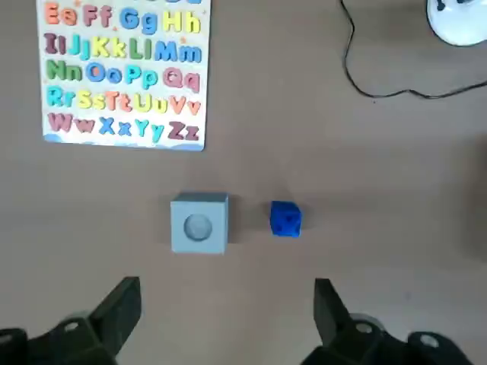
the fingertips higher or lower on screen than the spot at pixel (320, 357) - higher
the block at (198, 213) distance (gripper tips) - 342 mm
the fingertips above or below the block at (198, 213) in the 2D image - below
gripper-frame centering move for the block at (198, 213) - 74 mm left / 36 mm down
